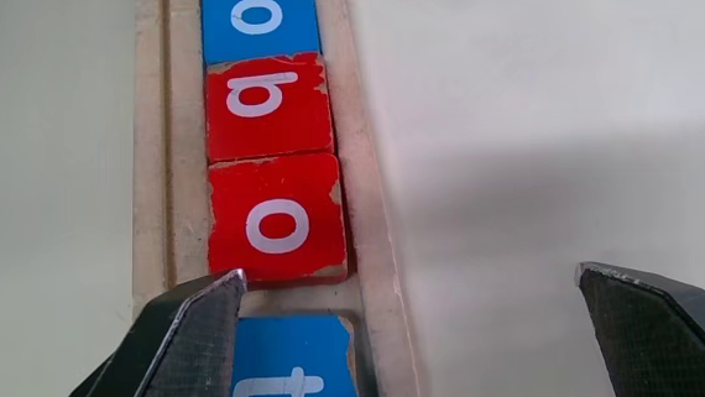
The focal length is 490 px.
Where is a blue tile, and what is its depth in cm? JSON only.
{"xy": [261, 15], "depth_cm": 13.4}
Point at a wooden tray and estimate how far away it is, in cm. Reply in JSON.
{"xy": [170, 163], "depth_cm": 12.5}
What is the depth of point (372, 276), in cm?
11.8
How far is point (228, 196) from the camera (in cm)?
11.4
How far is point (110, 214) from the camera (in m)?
0.122
